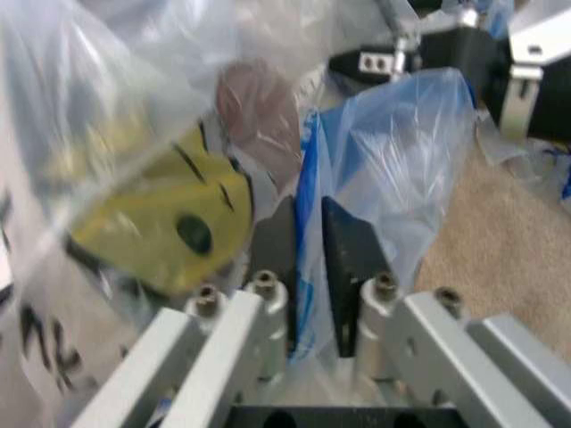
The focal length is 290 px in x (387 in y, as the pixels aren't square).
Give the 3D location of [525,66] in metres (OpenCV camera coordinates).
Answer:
(0.141, -0.066, 0.169)

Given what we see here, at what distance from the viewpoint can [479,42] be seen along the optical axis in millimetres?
176

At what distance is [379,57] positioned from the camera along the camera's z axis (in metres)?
0.234

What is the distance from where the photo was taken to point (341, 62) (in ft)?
0.813

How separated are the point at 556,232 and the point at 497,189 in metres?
0.137

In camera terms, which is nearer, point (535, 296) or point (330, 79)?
point (330, 79)

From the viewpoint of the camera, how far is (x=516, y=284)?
60.9 cm

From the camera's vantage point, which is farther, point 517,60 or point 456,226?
point 456,226

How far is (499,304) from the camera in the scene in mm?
587

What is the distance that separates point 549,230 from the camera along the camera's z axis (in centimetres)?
67.1

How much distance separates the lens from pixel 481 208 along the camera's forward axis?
0.684 meters

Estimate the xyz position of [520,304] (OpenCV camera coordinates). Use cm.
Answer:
(48.3, 13.6, 59.1)

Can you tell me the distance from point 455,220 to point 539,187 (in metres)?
0.255

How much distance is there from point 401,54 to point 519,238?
0.637m

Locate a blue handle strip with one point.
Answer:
(308,187)

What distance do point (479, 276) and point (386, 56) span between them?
0.539 meters

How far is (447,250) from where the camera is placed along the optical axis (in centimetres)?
63.2
